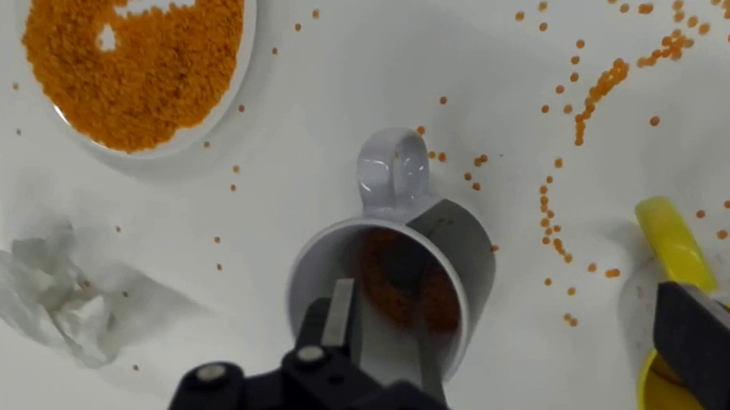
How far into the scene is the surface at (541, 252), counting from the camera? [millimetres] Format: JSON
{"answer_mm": 308}
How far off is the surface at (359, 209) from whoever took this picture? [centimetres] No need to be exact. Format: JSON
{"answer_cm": 34}
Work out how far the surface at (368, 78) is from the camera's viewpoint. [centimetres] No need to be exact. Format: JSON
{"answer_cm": 33}
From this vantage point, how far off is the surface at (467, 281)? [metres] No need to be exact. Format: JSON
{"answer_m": 0.24}
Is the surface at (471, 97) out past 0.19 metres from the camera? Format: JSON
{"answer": true}
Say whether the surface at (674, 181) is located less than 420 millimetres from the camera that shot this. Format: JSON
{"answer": true}
